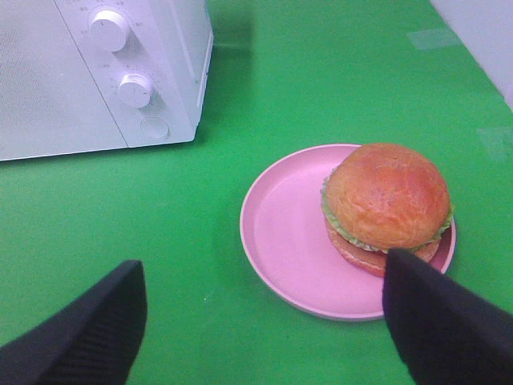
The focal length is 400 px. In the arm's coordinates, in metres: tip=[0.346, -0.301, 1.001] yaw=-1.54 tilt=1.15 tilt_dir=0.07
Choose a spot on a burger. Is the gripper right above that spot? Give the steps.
Burger: pixel (386, 196)
Where the gripper would land: below the image
Error right in the image ≈ 0.097 m
Error up in the image ≈ 0.151 m
Image right, in the arm's axes = (cos(yaw), sin(yaw)) = (cos(-1.54), sin(-1.54)) = (0.031, -1.000)
Image up, in the arm's axes = (-sin(yaw), cos(yaw)) = (1.000, 0.031)
Move = error right * image right + error up * image up = 0.097 * (0.031, -1.000) + 0.151 * (1.000, 0.031) = (0.154, -0.092) m
New position = tip + move = (0.346, -0.301) + (0.154, -0.092) = (0.500, -0.393) m
Distance to move = sqrt(0.154^2 + (-0.092)^2) = 0.179 m
Lined up (within 0.02 m)? 0.179 >= 0.02, so no
